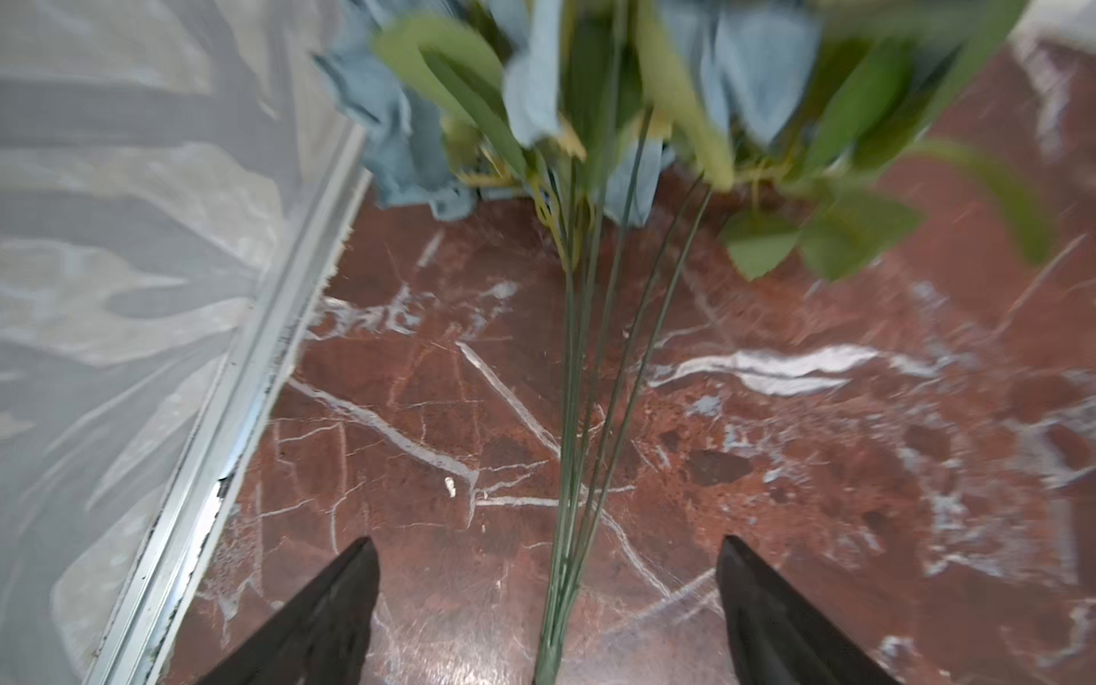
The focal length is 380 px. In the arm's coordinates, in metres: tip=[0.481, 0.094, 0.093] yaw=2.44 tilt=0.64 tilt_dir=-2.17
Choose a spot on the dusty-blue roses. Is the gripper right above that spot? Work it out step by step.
Dusty-blue roses: pixel (414, 119)
Where the gripper would land: (556, 494)
Offset right in the picture ≈ -0.048 m
Offset up in the picture ≈ 0.134 m
Picture right, in the arm's axes = (cos(yaw), sin(yaw)) = (cos(2.44), sin(2.44)) = (-0.764, 0.645)
Picture up, in the arm's axes = (-sin(yaw), cos(yaw)) = (-0.645, -0.764)
Move = offset right · picture right + offset up · picture up = -0.048 · (-0.764, 0.645) + 0.134 · (-0.645, -0.764) = (-0.050, -0.133) m
New position = tip + move = (0.481, 0.094) + (-0.050, -0.133) = (0.431, -0.039) m
Length of the move = √((-0.050)² + (-0.133)²) = 0.142 m
Lined up (within 0.02 m)? 0.142 ≥ 0.02, so no
